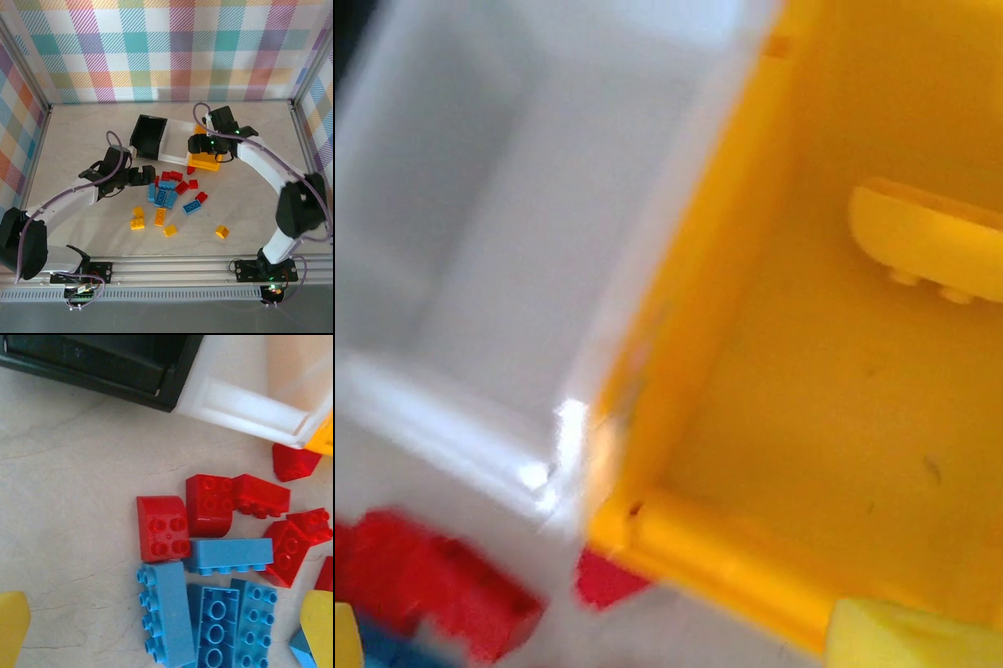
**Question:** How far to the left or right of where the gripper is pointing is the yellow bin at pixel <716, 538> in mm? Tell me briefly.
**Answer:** 38 millimeters to the right, approximately.

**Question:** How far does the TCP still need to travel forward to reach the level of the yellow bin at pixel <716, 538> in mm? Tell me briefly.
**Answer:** Approx. 81 millimeters.

